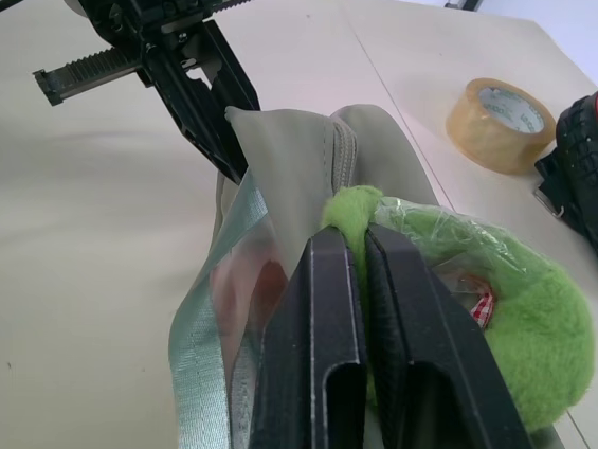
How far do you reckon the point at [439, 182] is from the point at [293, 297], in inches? 14.2 in
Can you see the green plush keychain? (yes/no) yes
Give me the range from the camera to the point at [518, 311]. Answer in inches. 3.6 in
